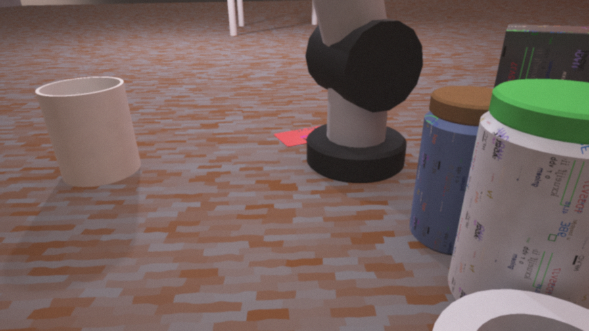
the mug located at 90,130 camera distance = 41.0 cm
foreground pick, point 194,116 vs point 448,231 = point 448,231
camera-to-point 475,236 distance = 23.7 cm
